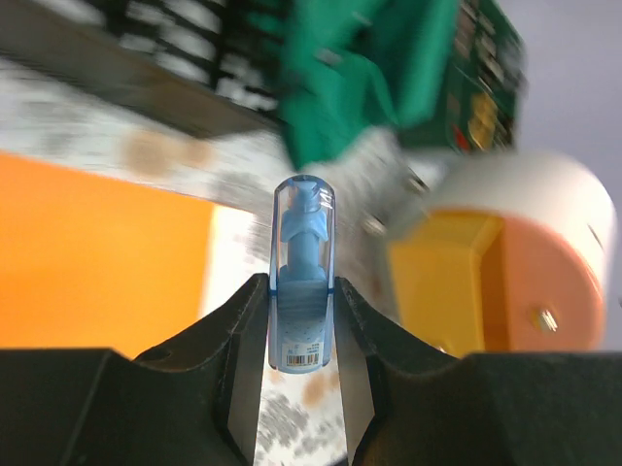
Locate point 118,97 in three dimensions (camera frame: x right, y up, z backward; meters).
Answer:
(-0.119, 0.090, -0.243)

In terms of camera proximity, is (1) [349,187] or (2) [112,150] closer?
(2) [112,150]

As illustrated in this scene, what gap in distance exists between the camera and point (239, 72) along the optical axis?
0.314 meters

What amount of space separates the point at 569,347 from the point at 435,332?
0.148m

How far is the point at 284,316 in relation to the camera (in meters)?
0.137

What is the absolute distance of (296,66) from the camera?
0.344m

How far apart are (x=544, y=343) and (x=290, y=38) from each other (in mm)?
397

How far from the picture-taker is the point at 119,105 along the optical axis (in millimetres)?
257

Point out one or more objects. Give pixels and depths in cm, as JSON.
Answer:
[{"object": "barcode", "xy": [302, 360], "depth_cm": 14.3}]

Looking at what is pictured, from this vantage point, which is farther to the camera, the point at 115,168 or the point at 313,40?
the point at 313,40

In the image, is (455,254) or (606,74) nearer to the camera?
(455,254)

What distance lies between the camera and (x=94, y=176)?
0.836 feet

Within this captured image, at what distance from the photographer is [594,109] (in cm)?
71.4

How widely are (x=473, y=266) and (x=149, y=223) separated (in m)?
0.257

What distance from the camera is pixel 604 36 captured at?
70.9 cm

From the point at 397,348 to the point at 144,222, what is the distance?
9.70 inches

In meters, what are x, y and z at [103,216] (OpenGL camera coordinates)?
(-0.137, 0.013, -0.260)

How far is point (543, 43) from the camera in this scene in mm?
771
